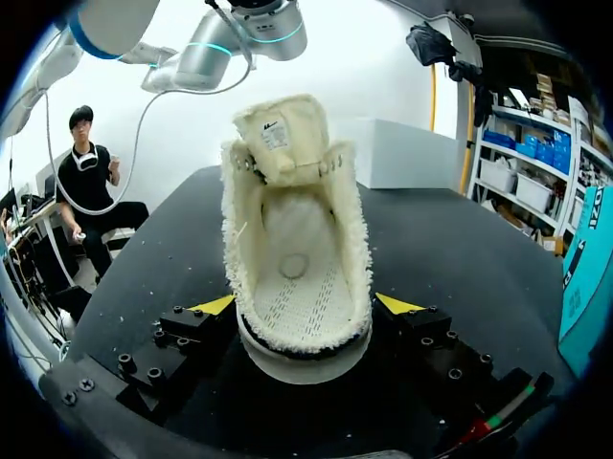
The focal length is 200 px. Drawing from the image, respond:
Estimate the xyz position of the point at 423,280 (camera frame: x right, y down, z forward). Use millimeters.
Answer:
(102, 47, 153)

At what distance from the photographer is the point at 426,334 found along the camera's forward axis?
61 millimetres

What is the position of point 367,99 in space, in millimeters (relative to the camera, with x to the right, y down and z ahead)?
(458, -986, 1290)

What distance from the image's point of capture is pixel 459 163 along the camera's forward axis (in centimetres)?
161.7

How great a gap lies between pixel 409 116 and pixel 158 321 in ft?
6.19

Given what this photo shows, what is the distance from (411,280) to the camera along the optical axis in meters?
0.15

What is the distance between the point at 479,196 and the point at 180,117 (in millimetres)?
2912

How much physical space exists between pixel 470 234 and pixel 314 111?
268 mm

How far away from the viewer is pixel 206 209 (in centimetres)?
27.7

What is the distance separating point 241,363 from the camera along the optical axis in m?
0.09

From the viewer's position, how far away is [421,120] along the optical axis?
1383mm

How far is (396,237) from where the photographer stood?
8.64 inches

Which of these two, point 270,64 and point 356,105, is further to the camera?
point 356,105

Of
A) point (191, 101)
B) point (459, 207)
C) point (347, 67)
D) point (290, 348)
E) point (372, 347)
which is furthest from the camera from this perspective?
point (347, 67)

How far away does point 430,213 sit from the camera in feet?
0.95

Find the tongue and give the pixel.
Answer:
(288,139)

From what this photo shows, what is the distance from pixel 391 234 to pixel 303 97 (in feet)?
0.58

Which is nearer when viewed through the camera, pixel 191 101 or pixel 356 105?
pixel 191 101
